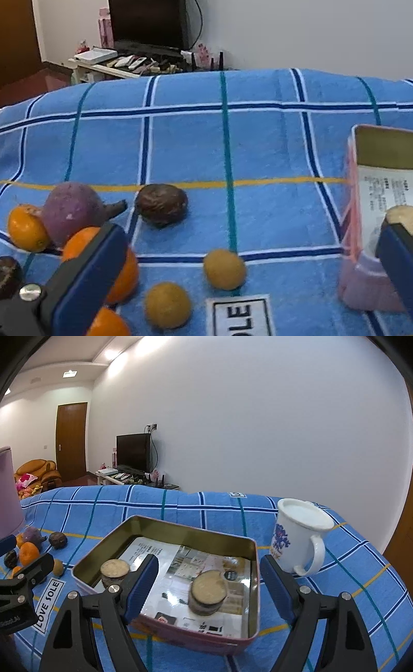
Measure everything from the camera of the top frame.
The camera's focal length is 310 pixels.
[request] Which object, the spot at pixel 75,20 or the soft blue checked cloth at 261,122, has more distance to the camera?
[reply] spot at pixel 75,20
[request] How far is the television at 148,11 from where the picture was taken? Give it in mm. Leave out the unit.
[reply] 1690
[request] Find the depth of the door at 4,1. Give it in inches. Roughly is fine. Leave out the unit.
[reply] 119
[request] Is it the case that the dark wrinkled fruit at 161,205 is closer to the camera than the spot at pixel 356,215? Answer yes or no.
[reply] no
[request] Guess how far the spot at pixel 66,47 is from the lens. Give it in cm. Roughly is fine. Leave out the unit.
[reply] 312
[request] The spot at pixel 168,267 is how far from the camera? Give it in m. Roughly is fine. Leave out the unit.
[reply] 0.20
